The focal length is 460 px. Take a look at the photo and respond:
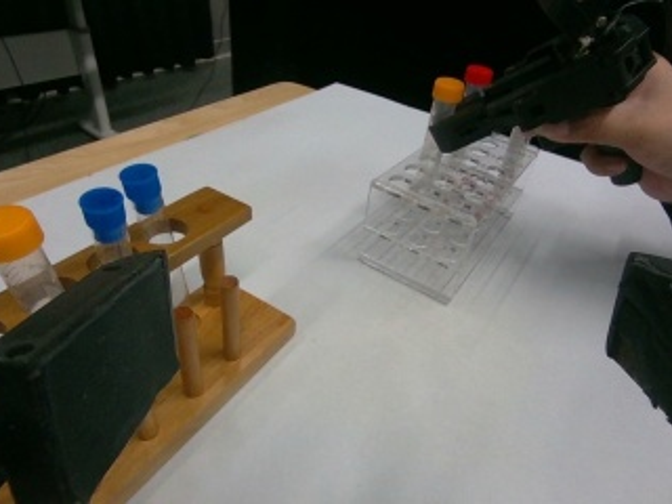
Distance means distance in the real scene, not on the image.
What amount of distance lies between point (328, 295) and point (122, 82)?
2373mm

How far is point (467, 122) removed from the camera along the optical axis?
31.4 cm

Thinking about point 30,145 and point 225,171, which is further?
point 30,145

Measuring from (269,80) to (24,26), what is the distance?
1.027 metres

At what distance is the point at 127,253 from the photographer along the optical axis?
20.9 cm

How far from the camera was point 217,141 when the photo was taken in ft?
1.655

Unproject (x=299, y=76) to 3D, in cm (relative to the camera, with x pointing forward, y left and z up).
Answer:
(149.9, 12.0, 57.5)

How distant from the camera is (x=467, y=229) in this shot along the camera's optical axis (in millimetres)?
300

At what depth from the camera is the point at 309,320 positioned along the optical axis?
12.16 inches

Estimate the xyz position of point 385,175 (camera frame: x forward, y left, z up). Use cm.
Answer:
(33.0, -3.6, 5.6)

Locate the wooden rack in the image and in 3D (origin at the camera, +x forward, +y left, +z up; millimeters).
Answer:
(208,316), at (283, 78, -39)

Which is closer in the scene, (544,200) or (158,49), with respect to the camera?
(544,200)

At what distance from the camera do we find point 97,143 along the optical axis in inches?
20.40

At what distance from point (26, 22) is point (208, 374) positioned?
2.105 m

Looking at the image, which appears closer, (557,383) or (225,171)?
(557,383)

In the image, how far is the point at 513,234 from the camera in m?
0.412

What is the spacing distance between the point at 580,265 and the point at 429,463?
23.9 cm

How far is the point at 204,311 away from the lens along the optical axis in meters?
0.286
